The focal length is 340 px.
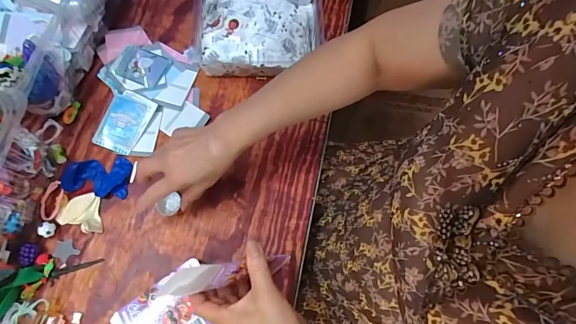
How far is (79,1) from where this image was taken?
0.52 meters

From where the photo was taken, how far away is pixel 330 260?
1.590 feet

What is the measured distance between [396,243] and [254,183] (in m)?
0.26

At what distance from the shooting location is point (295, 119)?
42.6cm

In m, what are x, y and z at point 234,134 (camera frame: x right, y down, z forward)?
(-0.066, -0.033, 0.413)

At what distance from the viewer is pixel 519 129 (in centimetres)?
22.7

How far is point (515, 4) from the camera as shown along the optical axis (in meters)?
0.24

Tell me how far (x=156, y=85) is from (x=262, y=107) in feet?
0.80

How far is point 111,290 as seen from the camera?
0.46 m

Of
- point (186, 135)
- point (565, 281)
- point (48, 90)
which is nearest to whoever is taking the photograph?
point (565, 281)

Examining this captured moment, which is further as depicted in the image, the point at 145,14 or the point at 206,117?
the point at 145,14

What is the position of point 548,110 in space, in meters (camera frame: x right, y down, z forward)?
(0.150, -0.030, 0.213)

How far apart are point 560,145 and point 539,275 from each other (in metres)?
0.07

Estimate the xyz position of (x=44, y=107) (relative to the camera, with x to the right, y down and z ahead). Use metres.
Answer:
(-0.380, -0.085, 0.507)

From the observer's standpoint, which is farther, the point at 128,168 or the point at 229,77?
the point at 229,77

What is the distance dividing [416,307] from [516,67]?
17.5 cm

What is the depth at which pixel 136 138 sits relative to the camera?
0.53 m

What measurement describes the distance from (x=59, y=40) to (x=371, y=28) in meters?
0.47

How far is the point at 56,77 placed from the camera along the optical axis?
49.4 cm

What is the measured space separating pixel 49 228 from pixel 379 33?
504 millimetres

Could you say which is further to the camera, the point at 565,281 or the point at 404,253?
the point at 404,253

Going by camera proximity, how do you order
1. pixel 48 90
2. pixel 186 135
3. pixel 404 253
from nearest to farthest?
pixel 404 253
pixel 186 135
pixel 48 90

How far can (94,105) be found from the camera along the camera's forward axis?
558mm
